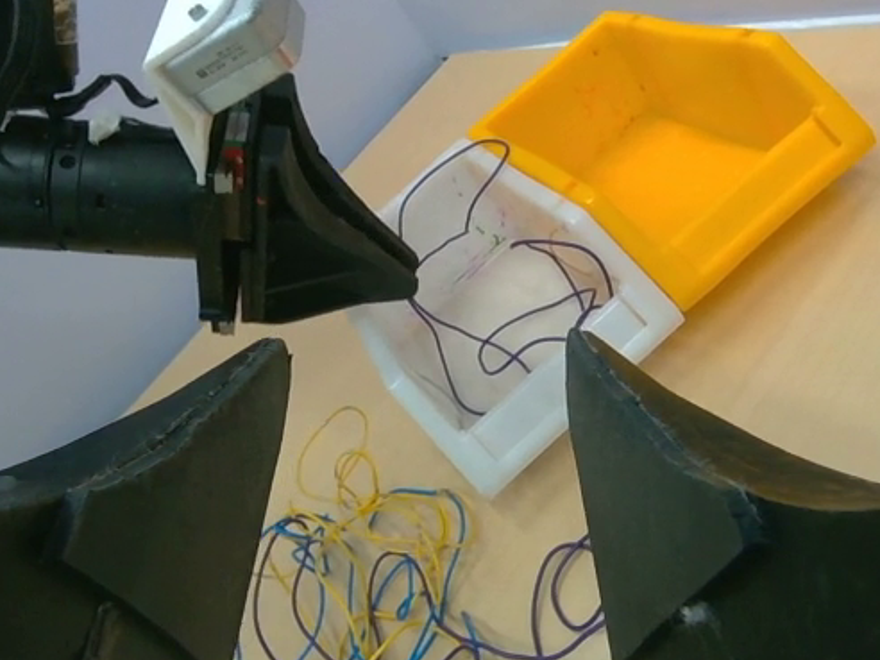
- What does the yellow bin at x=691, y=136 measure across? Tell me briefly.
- Around 4.9 in, I'd say.
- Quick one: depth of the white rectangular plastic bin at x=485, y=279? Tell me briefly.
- About 17.9 in from the camera.
